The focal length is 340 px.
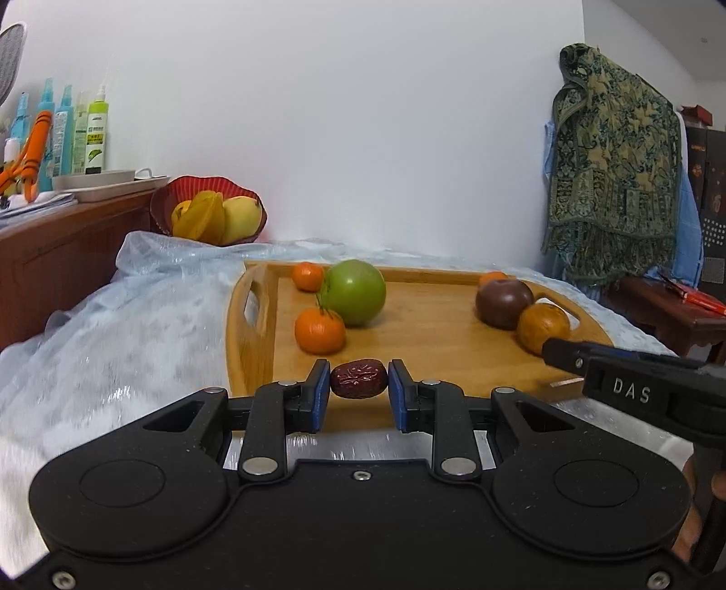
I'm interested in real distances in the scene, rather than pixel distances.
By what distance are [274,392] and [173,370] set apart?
0.18 metres

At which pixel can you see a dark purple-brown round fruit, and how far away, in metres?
(504, 303), 0.327 metres

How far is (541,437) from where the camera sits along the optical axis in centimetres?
6.5

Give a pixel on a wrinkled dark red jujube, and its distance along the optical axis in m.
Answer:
[359, 385], 0.140 m

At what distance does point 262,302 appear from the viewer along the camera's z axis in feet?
1.06

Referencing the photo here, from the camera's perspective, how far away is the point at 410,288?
42.4 cm

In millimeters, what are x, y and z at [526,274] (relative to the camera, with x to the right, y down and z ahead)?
(350, -23, 660)

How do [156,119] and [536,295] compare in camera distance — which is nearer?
[536,295]

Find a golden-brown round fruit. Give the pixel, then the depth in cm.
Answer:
(542, 322), 28.0 cm

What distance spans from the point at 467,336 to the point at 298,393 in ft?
0.80

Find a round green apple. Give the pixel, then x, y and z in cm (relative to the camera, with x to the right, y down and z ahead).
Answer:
[355,292], at (-0.5, 0.5, 29.0)

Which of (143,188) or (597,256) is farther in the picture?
(597,256)

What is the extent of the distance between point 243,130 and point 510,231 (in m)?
0.70

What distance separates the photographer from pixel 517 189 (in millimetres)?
785

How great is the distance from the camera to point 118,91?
0.55 metres

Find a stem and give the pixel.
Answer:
(321,305)

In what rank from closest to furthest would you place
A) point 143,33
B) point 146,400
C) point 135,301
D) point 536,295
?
1. point 146,400
2. point 135,301
3. point 536,295
4. point 143,33

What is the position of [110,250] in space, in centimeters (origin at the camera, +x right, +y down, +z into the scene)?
(-37.7, -5.3, 40.4)

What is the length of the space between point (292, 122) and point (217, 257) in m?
0.39

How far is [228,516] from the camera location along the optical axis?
4.5 cm

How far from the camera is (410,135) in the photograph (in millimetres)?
708

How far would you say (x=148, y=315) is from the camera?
297mm
